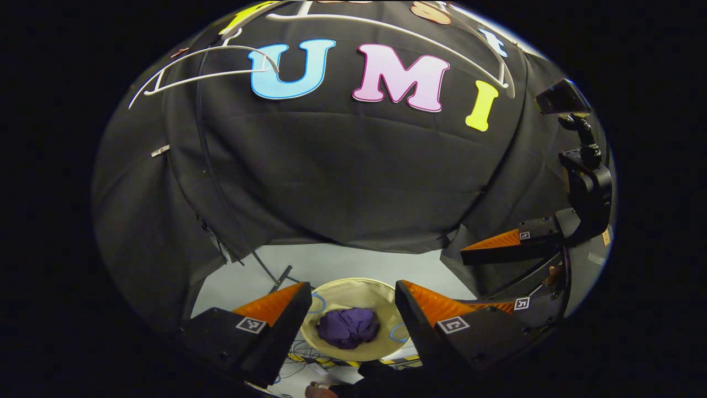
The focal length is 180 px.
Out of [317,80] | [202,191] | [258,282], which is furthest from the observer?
[258,282]

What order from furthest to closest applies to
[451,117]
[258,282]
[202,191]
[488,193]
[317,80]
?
[258,282], [488,193], [202,191], [451,117], [317,80]

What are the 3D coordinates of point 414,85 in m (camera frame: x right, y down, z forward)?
(0.212, -0.454, 0.460)

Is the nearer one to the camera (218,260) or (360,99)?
(360,99)

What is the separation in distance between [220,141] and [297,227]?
0.682 metres

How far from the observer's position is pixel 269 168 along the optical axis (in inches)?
26.40

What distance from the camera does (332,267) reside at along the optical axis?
3.131 feet

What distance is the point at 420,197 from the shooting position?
2.588 feet

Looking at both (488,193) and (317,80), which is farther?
(488,193)

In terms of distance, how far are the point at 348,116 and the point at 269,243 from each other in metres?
1.064

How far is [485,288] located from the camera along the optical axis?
23.76 inches

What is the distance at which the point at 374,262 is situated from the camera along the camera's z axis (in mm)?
937

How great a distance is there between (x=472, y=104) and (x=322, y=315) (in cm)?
114.8

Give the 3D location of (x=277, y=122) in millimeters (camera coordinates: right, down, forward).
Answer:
(-276, -328, 542)

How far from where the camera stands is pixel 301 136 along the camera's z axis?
587mm

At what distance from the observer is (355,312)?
0.543 m

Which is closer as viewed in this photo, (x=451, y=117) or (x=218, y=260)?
(x=451, y=117)

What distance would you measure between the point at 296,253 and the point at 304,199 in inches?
19.84

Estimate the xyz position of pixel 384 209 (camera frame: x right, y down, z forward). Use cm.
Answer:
(14.8, 4.4, 83.7)

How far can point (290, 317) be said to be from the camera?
8.8 cm

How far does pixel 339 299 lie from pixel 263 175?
64.8 cm

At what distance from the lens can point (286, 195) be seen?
77.1cm

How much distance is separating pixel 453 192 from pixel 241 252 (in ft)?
4.671
